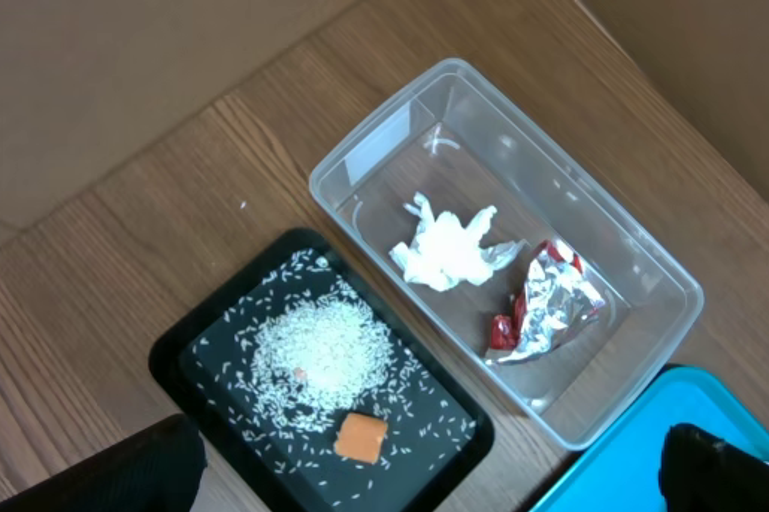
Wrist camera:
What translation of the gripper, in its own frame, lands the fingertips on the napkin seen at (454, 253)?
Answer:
Using the gripper's own axes, the move from the fingertips to the napkin seen at (454, 253) is 2.0 centimeters right, 11.5 centimeters down and 34.8 centimeters forward.
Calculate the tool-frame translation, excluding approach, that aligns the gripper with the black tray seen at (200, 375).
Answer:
In the tool frame, pointing the fingers straight at the black tray seen at (200, 375) calls for a shift of 21.5 centimeters left and 21.3 centimeters down.
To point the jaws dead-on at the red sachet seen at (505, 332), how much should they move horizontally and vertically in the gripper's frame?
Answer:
The sideways and vertical offset from the gripper's axis to the red sachet seen at (505, 332) is 6.6 centimeters right and 17.4 centimeters down.
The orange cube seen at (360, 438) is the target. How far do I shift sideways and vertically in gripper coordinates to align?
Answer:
It's 6.4 centimeters left and 25.2 centimeters down in the gripper's frame.
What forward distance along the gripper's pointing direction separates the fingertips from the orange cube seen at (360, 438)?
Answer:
25.1 centimeters ahead.
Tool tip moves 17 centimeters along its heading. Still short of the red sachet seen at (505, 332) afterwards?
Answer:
yes
